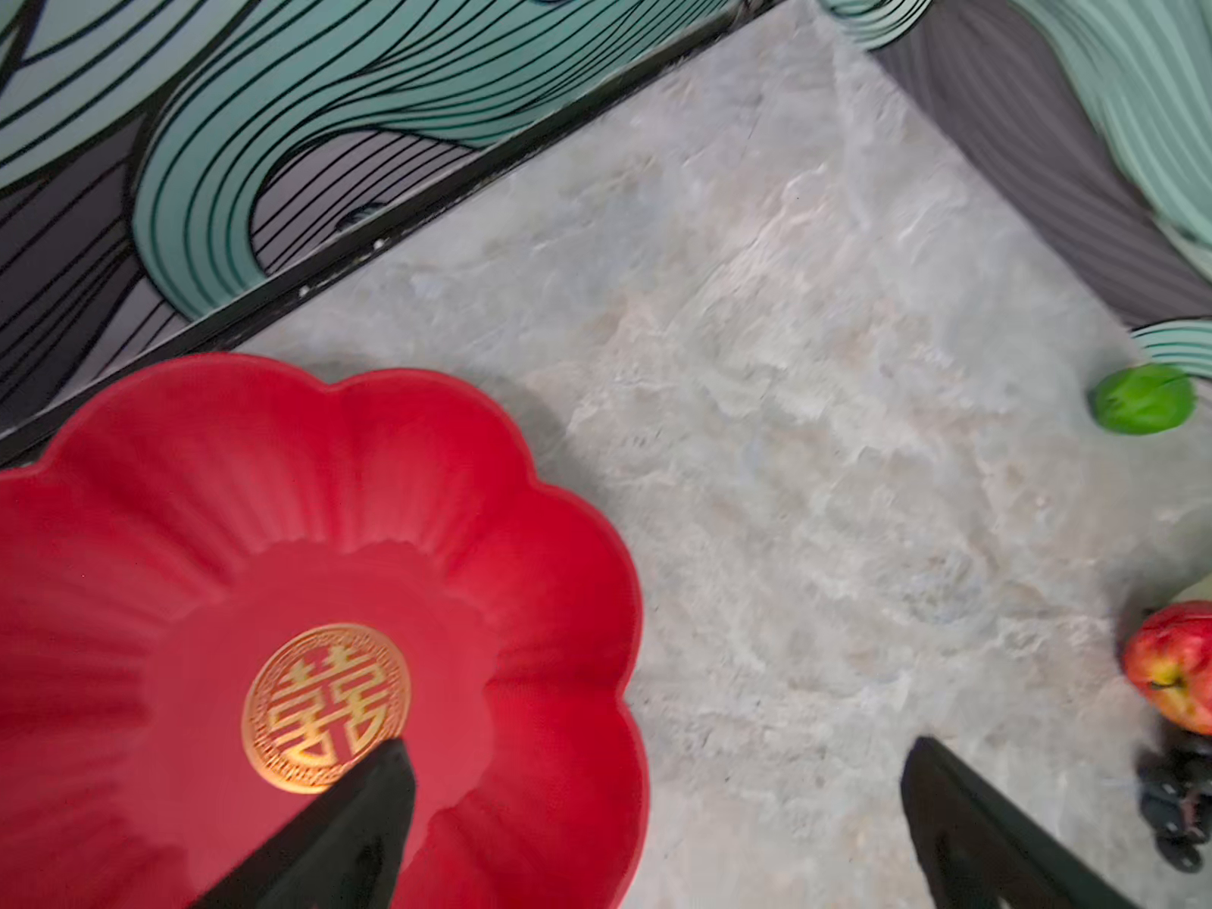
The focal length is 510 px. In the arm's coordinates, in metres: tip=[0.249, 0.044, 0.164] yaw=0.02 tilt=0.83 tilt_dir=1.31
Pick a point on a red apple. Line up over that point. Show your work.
Red apple: at (1210, 660)
Spot straight below the gripper: (565, 688)
Gap right in the picture ≈ 0.379 m
Gap up in the picture ≈ 0.007 m
Picture right, in the arm's axes = (cos(yaw), sin(yaw)) = (cos(0.02), sin(0.02)) = (1.000, 0.020)
Picture up, in the arm's axes = (-sin(yaw), cos(yaw)) = (-0.020, 1.000)
Move = gap right · picture right + gap up · picture up = 0.379 · (1.000, 0.020) + 0.007 · (-0.020, 1.000) = (0.379, 0.015) m
Target = tip + move = (0.249, 0.044) + (0.379, 0.015) = (0.628, 0.059) m
Distance to move = √(0.379² + 0.015²) = 0.379 m
Already lined up (within 0.02 m)? 0.379 ≥ 0.02, so no
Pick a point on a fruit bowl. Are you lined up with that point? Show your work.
Fruit bowl: at (281, 570)
Spot straight below the gripper: (565, 688)
Gap right in the picture ≈ -0.122 m
Gap up in the picture ≈ 0.046 m
Picture right, in the arm's axes = (cos(yaw), sin(yaw)) = (cos(0.02), sin(0.02)) = (1.000, 0.020)
Picture up, in the arm's axes = (-sin(yaw), cos(yaw)) = (-0.020, 1.000)
Move = gap right · picture right + gap up · picture up = -0.122 · (1.000, 0.020) + 0.046 · (-0.020, 1.000) = (-0.123, 0.044) m
Target = tip + move = (0.249, 0.044) + (-0.123, 0.044) = (0.126, 0.088) m
Distance to move = √((-0.123)² + 0.044²) = 0.131 m
Lined up (within 0.02 m)? 0.131 ≥ 0.02, so no
